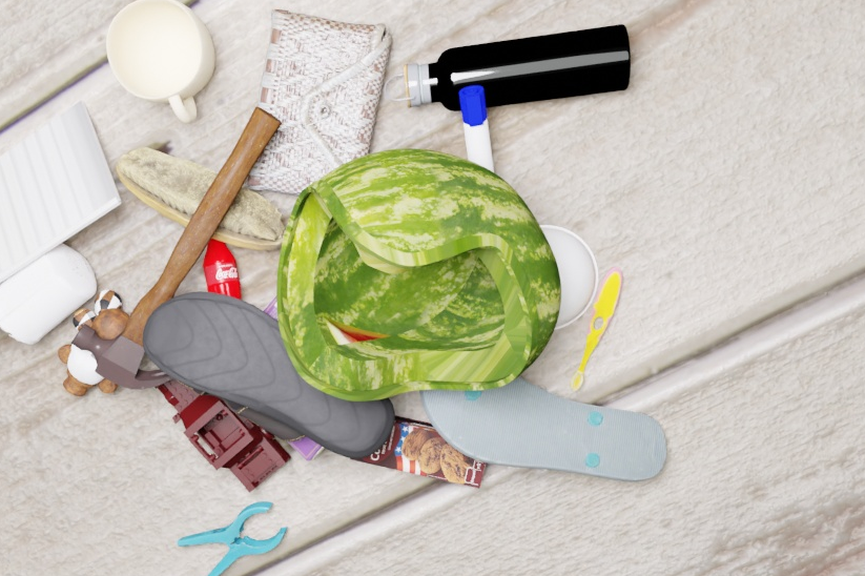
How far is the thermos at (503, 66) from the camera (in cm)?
94.1
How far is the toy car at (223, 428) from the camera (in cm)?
105.3
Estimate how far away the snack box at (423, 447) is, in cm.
103.9
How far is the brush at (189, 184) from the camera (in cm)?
100.8
